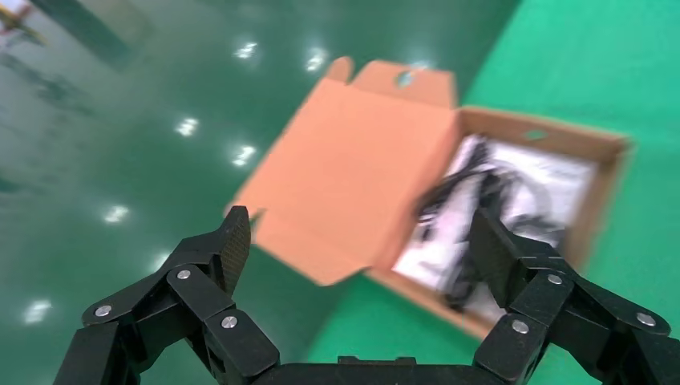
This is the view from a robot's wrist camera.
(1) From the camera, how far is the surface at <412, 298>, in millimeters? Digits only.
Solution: 377
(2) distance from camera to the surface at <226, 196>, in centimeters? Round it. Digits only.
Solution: 59
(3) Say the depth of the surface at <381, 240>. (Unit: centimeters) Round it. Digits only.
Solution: 39
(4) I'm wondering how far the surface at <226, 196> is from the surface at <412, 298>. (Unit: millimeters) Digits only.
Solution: 359
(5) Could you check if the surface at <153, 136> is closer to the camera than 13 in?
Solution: No
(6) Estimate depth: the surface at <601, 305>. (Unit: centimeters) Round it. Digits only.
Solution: 10
